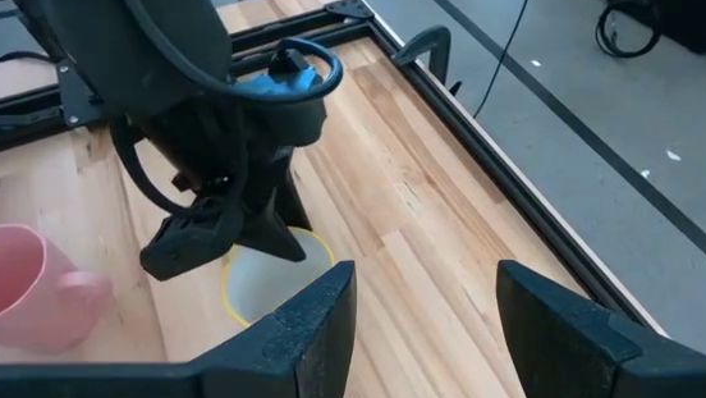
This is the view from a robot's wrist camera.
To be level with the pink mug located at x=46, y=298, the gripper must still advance 17.9 cm.
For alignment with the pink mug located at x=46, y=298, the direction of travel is left.
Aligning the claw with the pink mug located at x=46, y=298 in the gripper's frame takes 28.1 cm to the left and 12.6 cm down.
